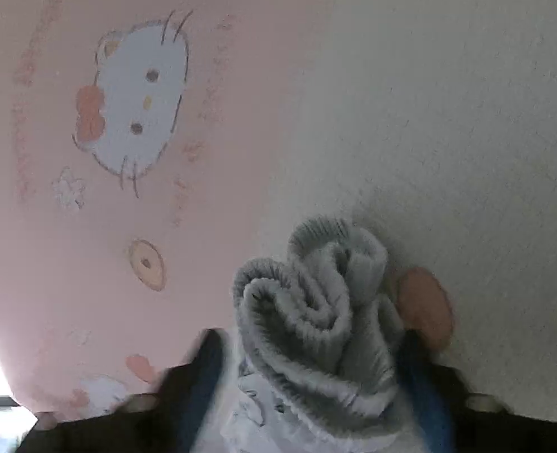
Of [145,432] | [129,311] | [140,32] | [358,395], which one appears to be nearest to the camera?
[145,432]

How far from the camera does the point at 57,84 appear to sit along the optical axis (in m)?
0.360

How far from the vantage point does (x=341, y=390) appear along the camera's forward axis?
102mm

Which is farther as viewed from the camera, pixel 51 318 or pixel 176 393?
pixel 51 318

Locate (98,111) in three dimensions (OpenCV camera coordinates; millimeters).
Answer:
(-228, -143, 377)

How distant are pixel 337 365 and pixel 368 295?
28mm

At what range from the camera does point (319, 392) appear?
0.104 m

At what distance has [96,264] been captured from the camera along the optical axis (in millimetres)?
458

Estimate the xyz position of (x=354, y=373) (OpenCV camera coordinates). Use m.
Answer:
(0.026, 0.052, 0.112)

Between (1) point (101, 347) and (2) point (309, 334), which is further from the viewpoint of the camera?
(1) point (101, 347)

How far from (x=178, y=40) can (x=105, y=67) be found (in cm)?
11.0

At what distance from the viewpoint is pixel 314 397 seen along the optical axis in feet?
0.345

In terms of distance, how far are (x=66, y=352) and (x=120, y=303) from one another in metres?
0.220

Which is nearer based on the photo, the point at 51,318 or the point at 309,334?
the point at 309,334

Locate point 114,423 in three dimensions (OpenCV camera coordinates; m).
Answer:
(-0.040, 0.046, 0.066)

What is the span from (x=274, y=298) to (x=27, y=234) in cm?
50.6

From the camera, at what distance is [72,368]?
56.2 cm

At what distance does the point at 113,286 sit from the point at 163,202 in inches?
7.64

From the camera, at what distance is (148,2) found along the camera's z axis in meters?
0.325

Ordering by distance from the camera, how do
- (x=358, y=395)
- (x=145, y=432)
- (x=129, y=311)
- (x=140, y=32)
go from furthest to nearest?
1. (x=129, y=311)
2. (x=140, y=32)
3. (x=358, y=395)
4. (x=145, y=432)

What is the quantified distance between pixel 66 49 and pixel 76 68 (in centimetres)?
3.3

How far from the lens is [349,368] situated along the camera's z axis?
0.115 metres

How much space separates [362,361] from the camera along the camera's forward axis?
111mm
